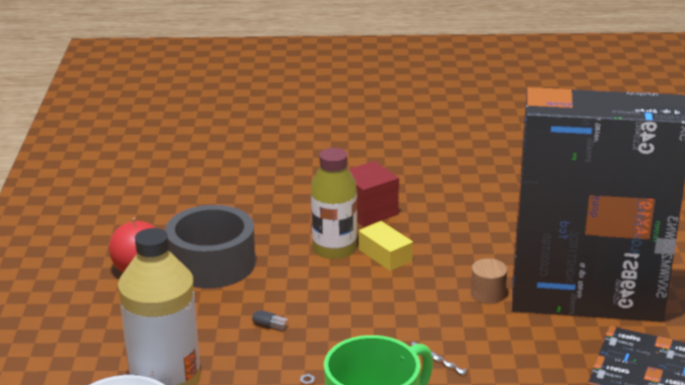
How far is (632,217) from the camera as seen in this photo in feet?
4.033

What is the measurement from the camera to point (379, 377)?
1.142 m

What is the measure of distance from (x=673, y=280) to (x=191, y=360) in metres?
0.531

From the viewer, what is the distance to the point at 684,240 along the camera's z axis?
142.1 centimetres

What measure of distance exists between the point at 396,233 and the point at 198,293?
0.753 ft

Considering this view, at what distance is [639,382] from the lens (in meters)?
1.169

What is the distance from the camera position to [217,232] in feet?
4.626

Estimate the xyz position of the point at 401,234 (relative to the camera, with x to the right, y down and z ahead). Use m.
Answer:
(0.068, 0.048, 1.437)

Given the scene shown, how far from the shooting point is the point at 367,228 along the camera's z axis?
140.1cm

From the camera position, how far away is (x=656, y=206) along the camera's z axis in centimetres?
122.0

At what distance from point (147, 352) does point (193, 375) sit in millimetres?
59

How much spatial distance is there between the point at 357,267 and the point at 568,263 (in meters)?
0.240

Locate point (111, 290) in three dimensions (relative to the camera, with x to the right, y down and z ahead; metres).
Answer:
(-0.249, 0.105, 1.343)

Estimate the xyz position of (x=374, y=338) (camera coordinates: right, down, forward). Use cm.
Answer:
(2.9, 13.1, 112.0)

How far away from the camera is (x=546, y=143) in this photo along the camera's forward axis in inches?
47.29

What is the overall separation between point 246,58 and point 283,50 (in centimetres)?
6.0

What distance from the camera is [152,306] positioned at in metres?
1.128
